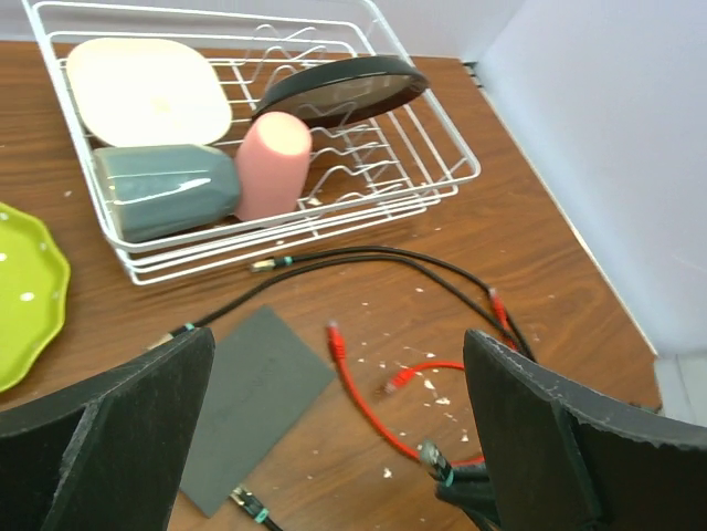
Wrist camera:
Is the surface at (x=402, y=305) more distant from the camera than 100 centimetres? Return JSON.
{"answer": false}
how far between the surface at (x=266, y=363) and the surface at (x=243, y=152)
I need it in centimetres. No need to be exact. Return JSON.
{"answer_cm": 20}
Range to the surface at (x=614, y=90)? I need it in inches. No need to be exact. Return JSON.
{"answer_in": 27}
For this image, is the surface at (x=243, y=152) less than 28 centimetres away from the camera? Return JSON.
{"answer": false}
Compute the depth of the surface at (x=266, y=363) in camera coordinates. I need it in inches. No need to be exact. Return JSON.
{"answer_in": 16}
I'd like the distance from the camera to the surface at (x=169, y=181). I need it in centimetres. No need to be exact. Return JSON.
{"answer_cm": 36}
